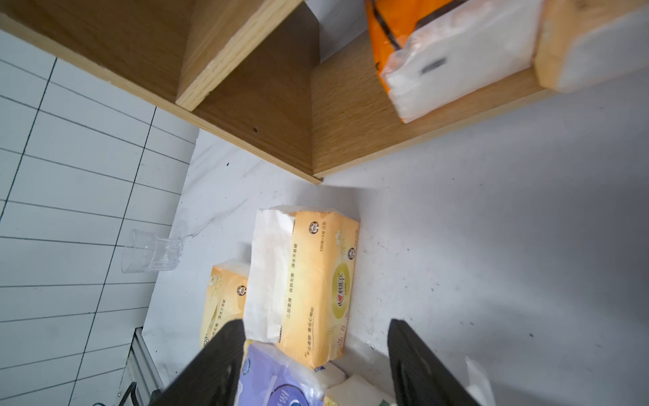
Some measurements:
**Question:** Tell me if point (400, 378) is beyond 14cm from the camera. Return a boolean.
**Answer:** False

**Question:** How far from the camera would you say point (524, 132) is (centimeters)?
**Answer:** About 16.7cm

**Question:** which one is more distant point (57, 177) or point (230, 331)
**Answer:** Point (57, 177)

